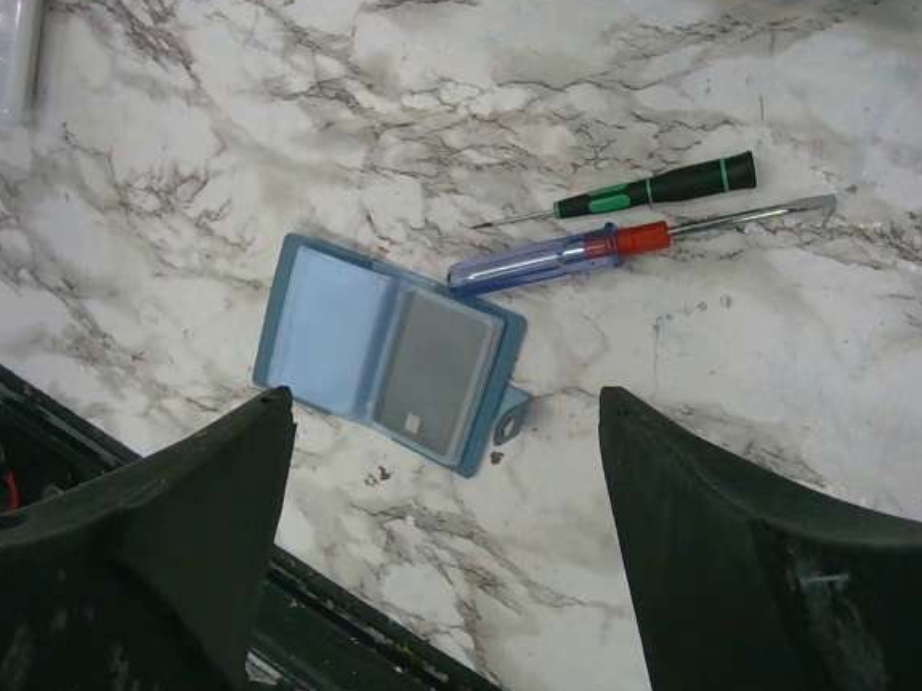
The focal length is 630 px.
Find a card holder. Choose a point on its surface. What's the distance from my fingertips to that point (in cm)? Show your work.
Where the fingertips would meet: at (443, 399), depth ≈ 14.9 cm
Card holder: at (387, 348), depth ≈ 37.7 cm
Forward = object depth - fingertip depth = 37.7 - 14.9 = 22.8 cm
Right of the fingertips ≈ -4.3 cm
Down from the fingertips ≈ -0.1 cm
Distance = √(forward² + right² + down²) = √(22.8² + (-4.3)² + (-0.1)²) = 23.2 cm
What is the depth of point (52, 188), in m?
0.49
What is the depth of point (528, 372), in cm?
35.7
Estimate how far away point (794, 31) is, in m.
0.29
